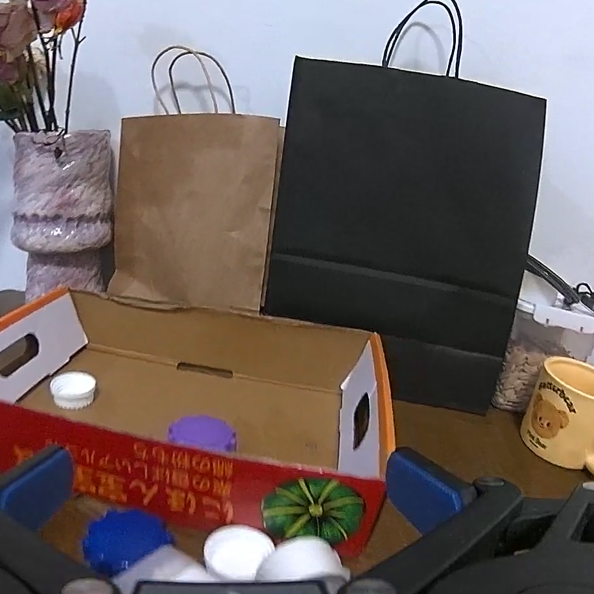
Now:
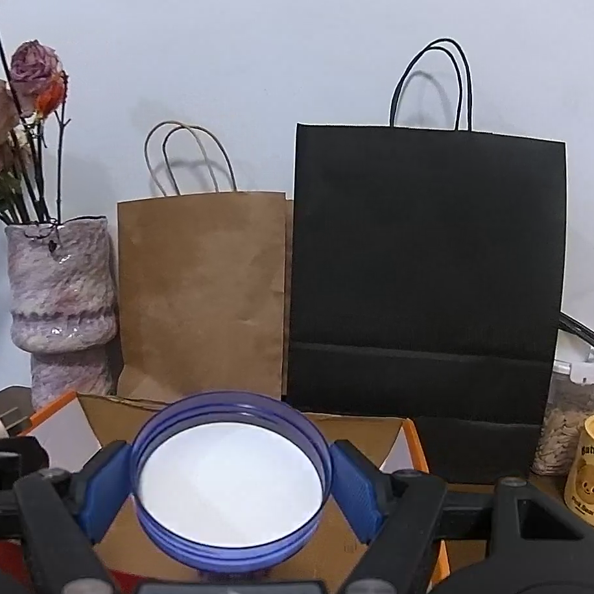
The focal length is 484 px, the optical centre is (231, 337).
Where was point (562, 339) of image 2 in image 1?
[528, 280]
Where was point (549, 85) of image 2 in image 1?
[543, 50]
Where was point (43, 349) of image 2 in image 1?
[40, 248]
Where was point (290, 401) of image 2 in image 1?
[268, 311]
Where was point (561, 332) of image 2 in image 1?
[528, 274]
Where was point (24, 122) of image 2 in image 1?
[42, 37]
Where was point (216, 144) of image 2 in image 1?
[219, 70]
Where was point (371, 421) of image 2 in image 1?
[341, 331]
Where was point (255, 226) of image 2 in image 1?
[247, 148]
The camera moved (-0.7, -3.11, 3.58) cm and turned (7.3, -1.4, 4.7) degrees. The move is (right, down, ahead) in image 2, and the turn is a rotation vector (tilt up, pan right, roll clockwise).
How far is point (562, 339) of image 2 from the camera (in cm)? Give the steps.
Match in image 1: (528, 280)
Lens distortion: too large to triangulate
Depth ≈ 38.5 cm
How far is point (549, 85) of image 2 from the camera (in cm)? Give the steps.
Match in image 1: (543, 50)
Lens distortion: too large to triangulate
Depth ≈ 40.3 cm
